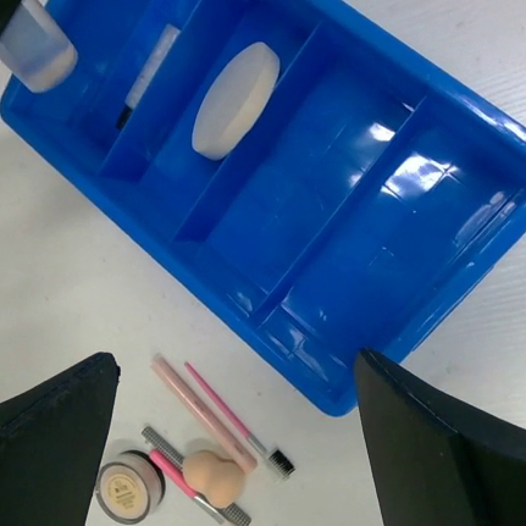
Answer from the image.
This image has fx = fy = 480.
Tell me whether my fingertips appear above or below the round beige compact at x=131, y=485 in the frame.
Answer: above
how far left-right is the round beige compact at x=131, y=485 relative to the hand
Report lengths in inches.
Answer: 4.1 left
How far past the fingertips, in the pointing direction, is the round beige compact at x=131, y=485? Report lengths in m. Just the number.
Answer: 0.070
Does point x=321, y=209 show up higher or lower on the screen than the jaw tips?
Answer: higher
